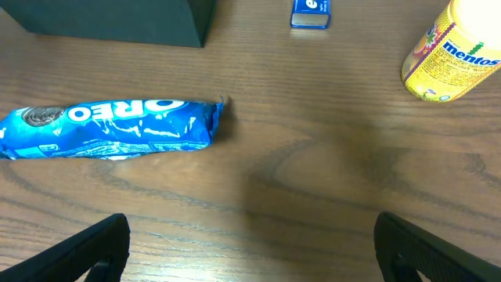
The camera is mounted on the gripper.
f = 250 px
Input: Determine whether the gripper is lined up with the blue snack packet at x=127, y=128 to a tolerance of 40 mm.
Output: No
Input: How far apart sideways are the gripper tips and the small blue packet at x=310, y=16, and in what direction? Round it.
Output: It comes to 6 cm right.
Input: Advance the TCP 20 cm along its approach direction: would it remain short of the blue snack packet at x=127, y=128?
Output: No
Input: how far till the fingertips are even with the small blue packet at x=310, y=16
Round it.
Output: 21 cm from the fingertips.
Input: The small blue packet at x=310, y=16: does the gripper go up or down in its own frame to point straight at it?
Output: Move the gripper up.
